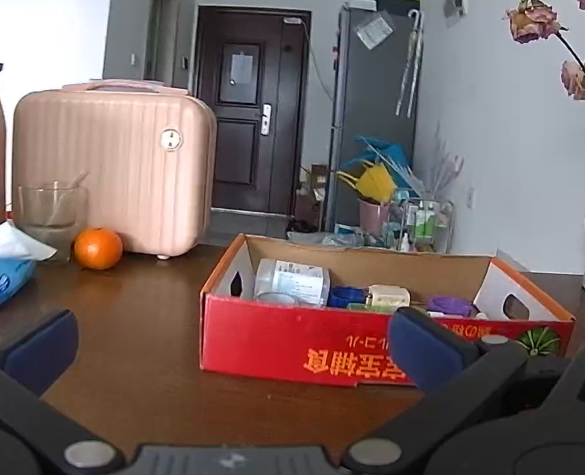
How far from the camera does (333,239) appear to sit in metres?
3.009

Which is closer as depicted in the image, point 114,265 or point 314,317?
point 314,317

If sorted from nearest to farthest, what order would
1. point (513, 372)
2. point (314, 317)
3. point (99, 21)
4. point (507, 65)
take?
point (513, 372)
point (314, 317)
point (507, 65)
point (99, 21)

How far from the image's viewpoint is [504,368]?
89mm

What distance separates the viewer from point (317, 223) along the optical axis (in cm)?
416.2

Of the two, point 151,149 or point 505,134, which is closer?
point 151,149

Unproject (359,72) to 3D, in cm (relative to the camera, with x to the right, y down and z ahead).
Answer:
(46.1, -107.5, 308.7)

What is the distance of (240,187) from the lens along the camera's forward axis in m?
5.000

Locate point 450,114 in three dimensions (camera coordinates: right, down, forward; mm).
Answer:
(833, -621, 2406)

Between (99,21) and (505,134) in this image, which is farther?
(99,21)

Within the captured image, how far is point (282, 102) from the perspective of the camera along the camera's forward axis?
480.4 centimetres

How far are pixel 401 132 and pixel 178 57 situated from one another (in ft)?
7.651

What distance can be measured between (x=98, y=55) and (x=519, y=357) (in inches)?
118.17

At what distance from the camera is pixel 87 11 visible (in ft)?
8.355

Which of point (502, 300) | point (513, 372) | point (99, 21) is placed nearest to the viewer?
point (513, 372)

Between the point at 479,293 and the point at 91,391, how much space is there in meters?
0.475

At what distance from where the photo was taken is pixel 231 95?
479.6 centimetres

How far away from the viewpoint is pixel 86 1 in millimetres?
2532

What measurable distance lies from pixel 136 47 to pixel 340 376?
3.350 metres

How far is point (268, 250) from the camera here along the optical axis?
0.600 metres

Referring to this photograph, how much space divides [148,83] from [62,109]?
14.6 cm

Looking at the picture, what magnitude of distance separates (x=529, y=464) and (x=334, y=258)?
1.780 feet

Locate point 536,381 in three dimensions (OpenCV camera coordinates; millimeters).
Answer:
(50, 30, 88)
